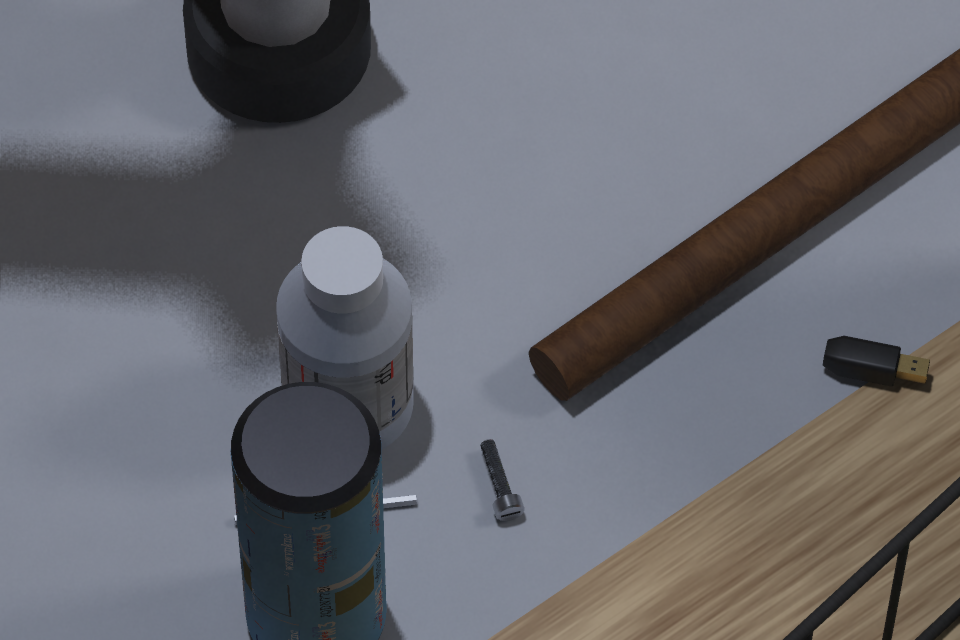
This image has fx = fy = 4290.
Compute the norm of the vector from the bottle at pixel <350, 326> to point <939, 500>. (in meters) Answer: 0.23 m
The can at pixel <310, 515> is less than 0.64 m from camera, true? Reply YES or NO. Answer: NO
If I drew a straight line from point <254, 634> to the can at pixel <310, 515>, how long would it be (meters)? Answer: 0.12 m
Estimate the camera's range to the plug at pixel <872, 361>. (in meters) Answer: 1.66 m
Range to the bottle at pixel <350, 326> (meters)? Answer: 1.59 m
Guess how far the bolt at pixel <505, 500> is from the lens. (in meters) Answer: 1.63 m
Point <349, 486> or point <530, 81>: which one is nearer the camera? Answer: point <349, 486>
